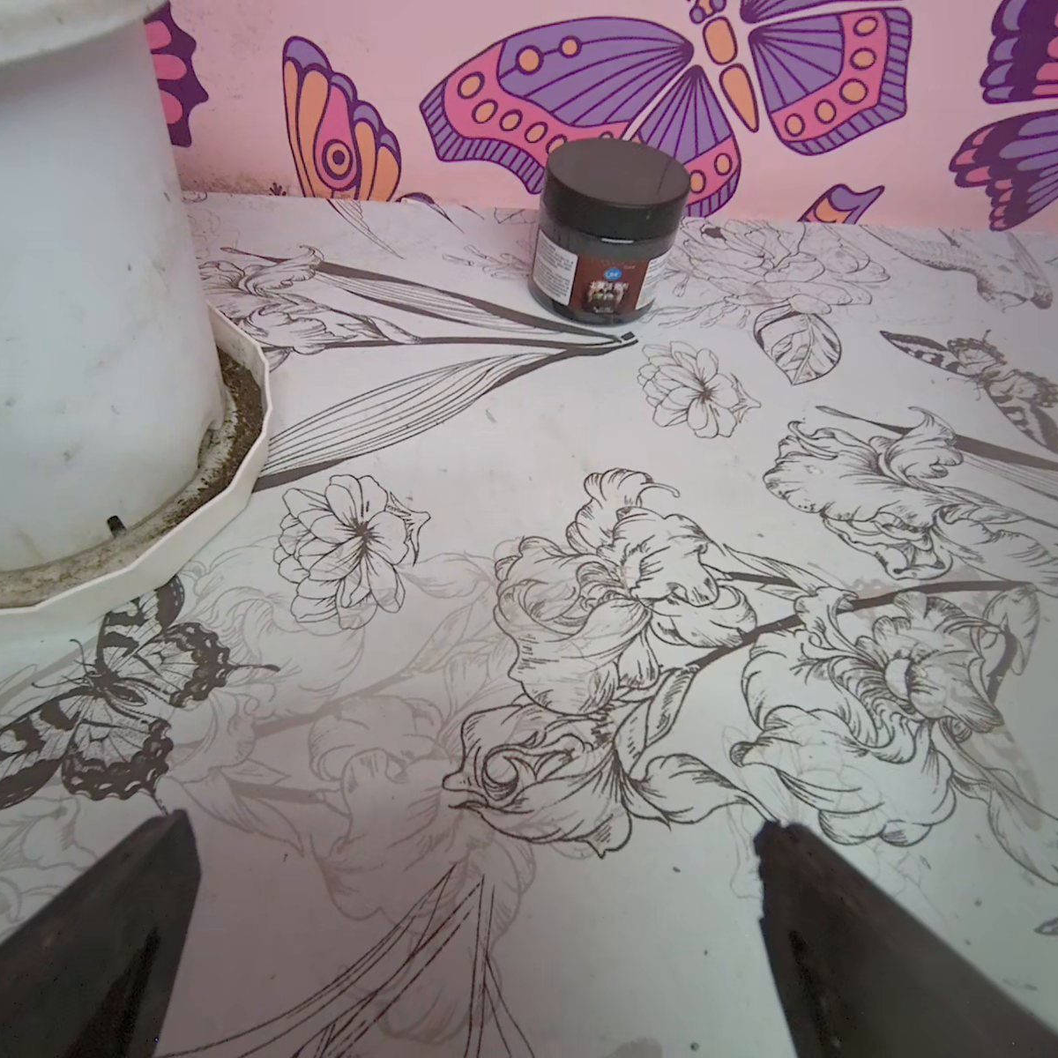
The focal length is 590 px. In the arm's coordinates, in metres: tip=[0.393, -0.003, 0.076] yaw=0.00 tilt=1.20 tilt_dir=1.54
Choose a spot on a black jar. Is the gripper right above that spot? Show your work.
Black jar: at (614, 196)
Spot straight below the gripper: (471, 933)
Gap right in the picture: about 0.057 m
Gap up in the picture: about 0.251 m
Picture right, in the arm's axes = (cos(yaw), sin(yaw)) = (cos(0.00), sin(0.00)) = (1.000, 0.000)
Picture up, in the arm's axes = (-sin(yaw), cos(yaw)) = (0.000, 1.000)
Move = gap right * picture right + gap up * picture up = 0.057 * (1.000, 0.000) + 0.251 * (0.000, 1.000) = (0.057, 0.251) m
Goal = tip + move = (0.393, -0.003) + (0.057, 0.251) = (0.450, 0.248) m
Length of the move = sqrt(0.057^2 + 0.251^2) = 0.257 m
Lined up (within 0.02 m)? 0.257 >= 0.02, so no
